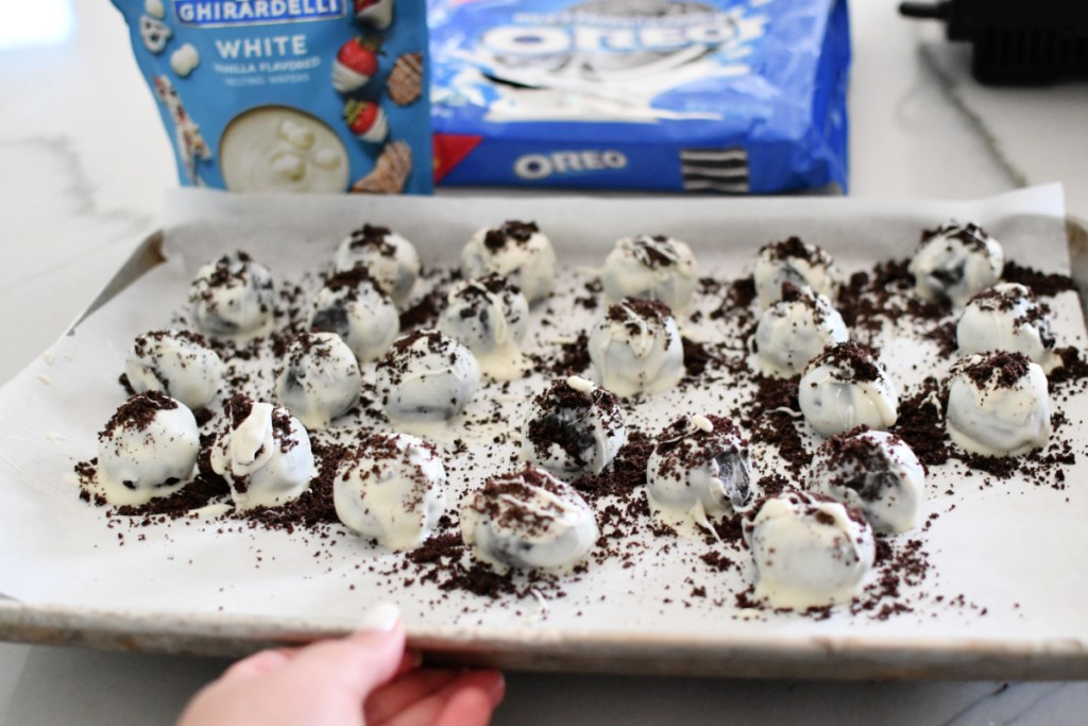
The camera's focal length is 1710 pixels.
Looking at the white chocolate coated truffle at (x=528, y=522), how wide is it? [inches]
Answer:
1.7
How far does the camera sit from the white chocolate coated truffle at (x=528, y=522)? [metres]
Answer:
0.537
